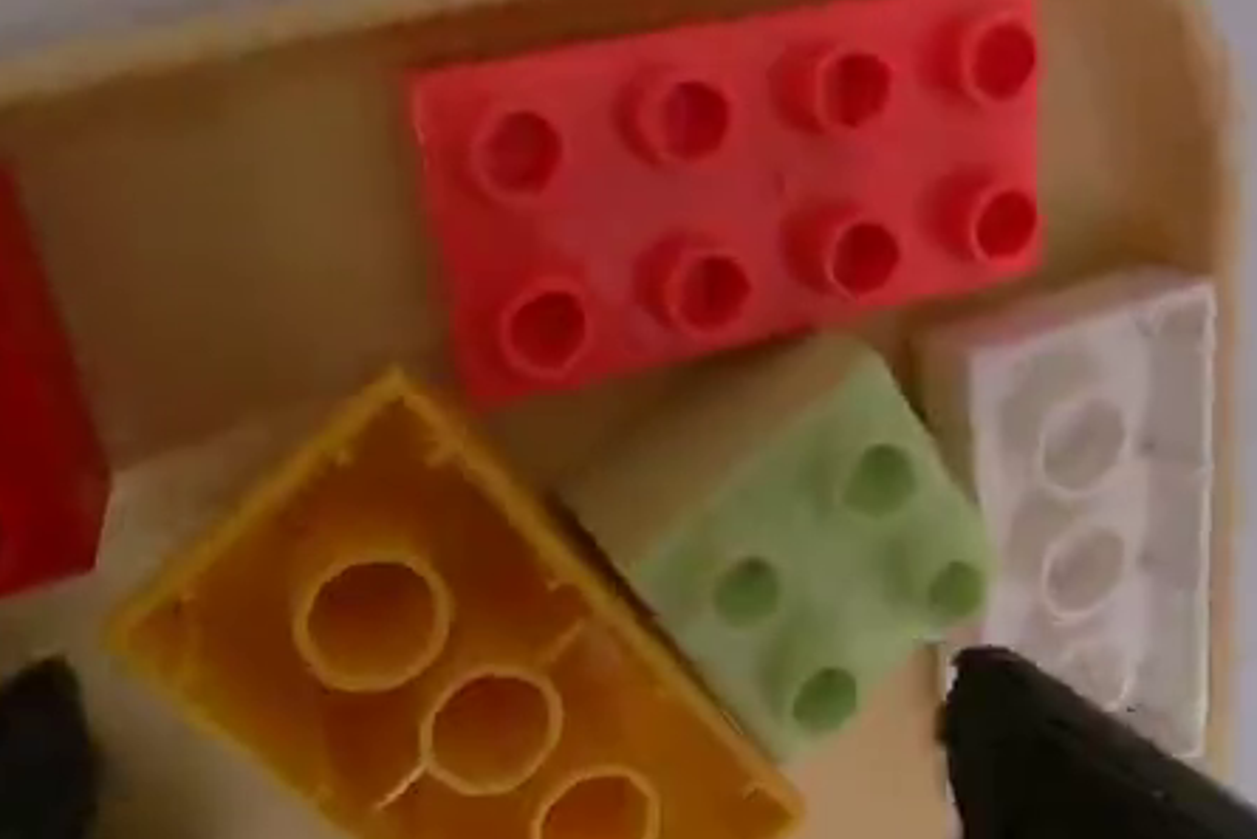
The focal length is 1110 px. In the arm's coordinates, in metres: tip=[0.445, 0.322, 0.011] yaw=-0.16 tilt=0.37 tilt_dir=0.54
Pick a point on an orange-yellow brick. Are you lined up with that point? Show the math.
Orange-yellow brick: pixel (464, 690)
Spot straight below the gripper: (510, 690)
Offset right in the image ≈ -0.003 m
Offset up in the image ≈ -0.001 m
Image right, in the arm's axes = (cos(yaw), sin(yaw)) = (cos(-0.16), sin(-0.16)) = (0.987, -0.159)
Image up, in the arm's axes = (-sin(yaw), cos(yaw)) = (0.159, 0.987)
Move = offset right × image right + offset up × image up = -0.003 × (0.987, -0.159) + (-0.001) × (0.159, 0.987) = (-0.003, -0.001) m
Goal = tip + move = (0.445, 0.322) + (-0.003, -0.001) = (0.442, 0.321) m
Length of the move = √((-0.003)² + (-0.001)²) = 0.003 m
Lined up (within 0.02 m)? 0.003 < 0.02, so yes
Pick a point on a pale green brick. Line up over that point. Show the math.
Pale green brick: pixel (837, 546)
Spot straight below the gripper: (510, 690)
Offset right in the image ≈ 0.035 m
Offset up in the image ≈ 0.008 m
Image right, in the arm's axes = (cos(yaw), sin(yaw)) = (cos(-0.16), sin(-0.16)) = (0.987, -0.159)
Image up, in the arm's axes = (-sin(yaw), cos(yaw)) = (0.159, 0.987)
Move = offset right × image right + offset up × image up = 0.035 × (0.987, -0.159) + 0.008 × (0.159, 0.987) = (0.036, 0.002) m
Goal = tip + move = (0.445, 0.322) + (0.036, 0.002) = (0.481, 0.324) m
Length of the move = √(0.036² + 0.002²) = 0.036 m
Lined up to begin with (within 0.02 m)? 0.036 ≥ 0.02, so no
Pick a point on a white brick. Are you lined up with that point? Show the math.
White brick: pixel (1080, 478)
Spot straight below the gripper: (510, 690)
Offset right in the image ≈ 0.071 m
Offset up in the image ≈ 0.008 m
Image right, in the arm's axes = (cos(yaw), sin(yaw)) = (cos(-0.16), sin(-0.16)) = (0.987, -0.159)
Image up, in the arm's axes = (-sin(yaw), cos(yaw)) = (0.159, 0.987)
Move = offset right × image right + offset up × image up = 0.071 × (0.987, -0.159) + 0.008 × (0.159, 0.987) = (0.071, -0.003) m
Goal = tip + move = (0.445, 0.322) + (0.071, -0.003) = (0.516, 0.319) m
Length of the move = √(0.071² + (-0.003)²) = 0.071 m
Lined up (within 0.02 m)? 0.071 ≥ 0.02, so no
